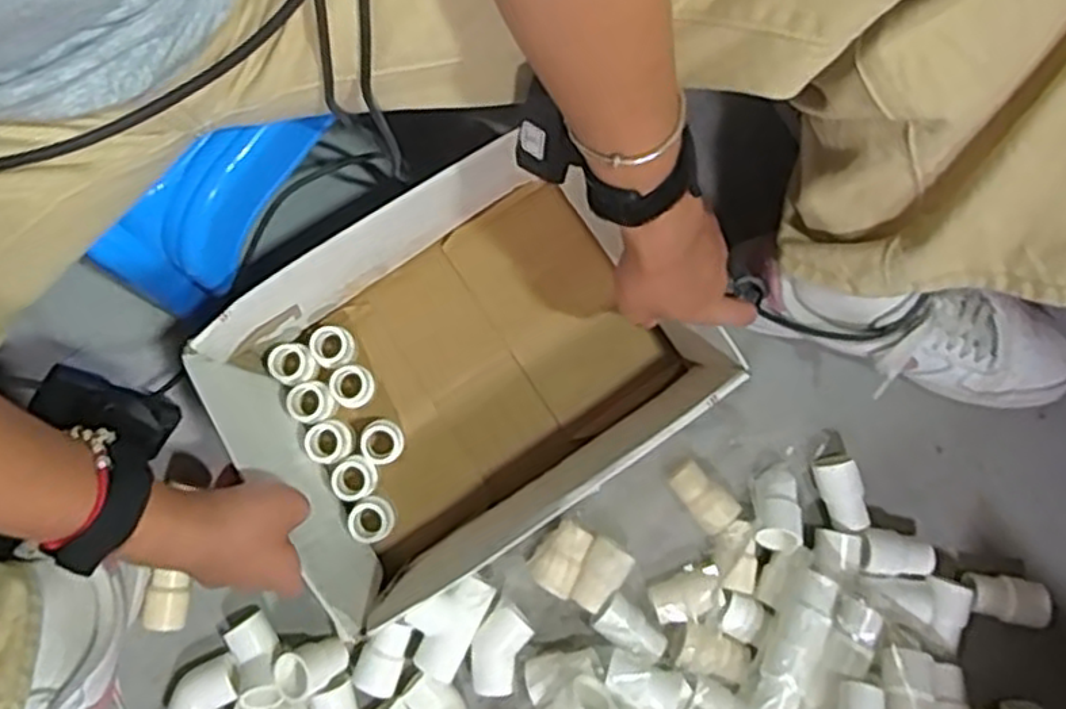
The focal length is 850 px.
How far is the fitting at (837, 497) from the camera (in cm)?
62.5
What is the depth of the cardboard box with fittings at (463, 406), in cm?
60.9
